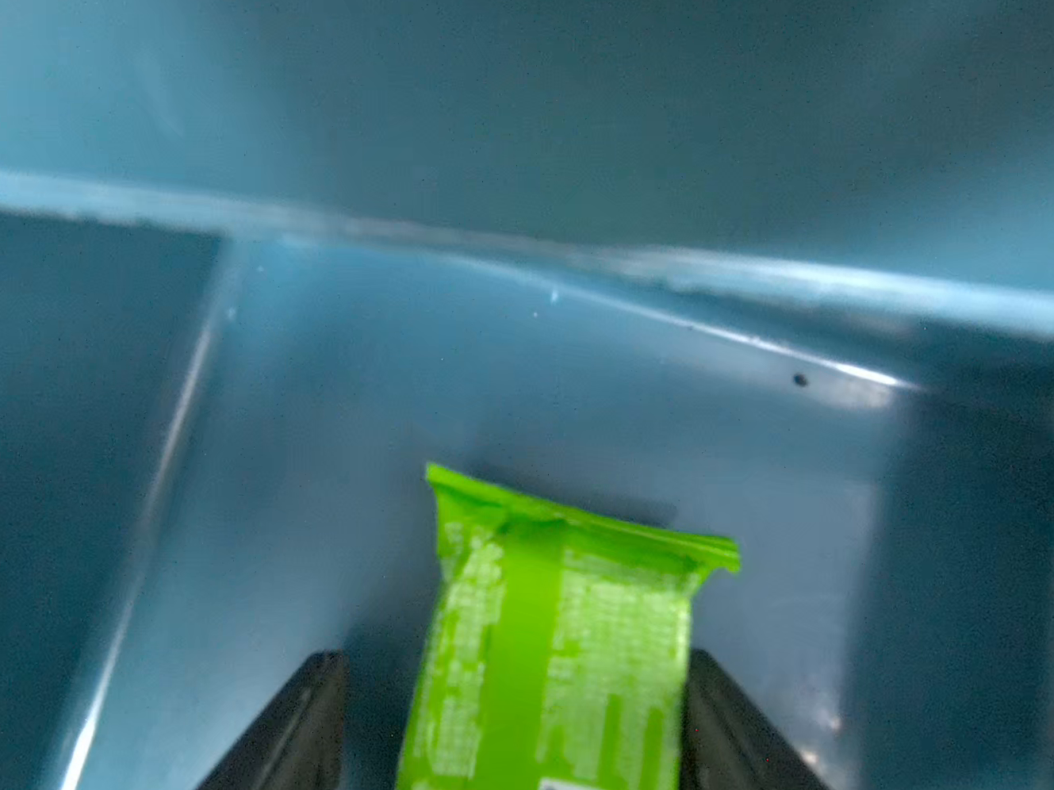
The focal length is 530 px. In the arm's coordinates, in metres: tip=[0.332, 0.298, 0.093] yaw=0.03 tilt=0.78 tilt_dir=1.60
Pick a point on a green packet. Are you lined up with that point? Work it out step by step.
Green packet: pixel (539, 757)
Where the gripper would land if lowered straight down: (496, 689)
Offset right in the image ≈ 0.007 m
Offset up in the image ≈ -0.006 m
Image right, in the arm's axes = (cos(yaw), sin(yaw)) = (cos(0.03), sin(0.03)) = (1.000, 0.030)
Image up, in the arm's axes = (-sin(yaw), cos(yaw)) = (-0.030, 1.000)
Move = offset right × image right + offset up × image up = 0.007 × (1.000, 0.030) + (-0.006) × (-0.030, 1.000) = (0.007, -0.006) m
Target = tip + move = (0.332, 0.298) + (0.007, -0.006) = (0.339, 0.292) m
Length of the move = √(0.007² + (-0.006)²) = 0.009 m
Lined up (within 0.02 m)? 0.009 < 0.02, so yes
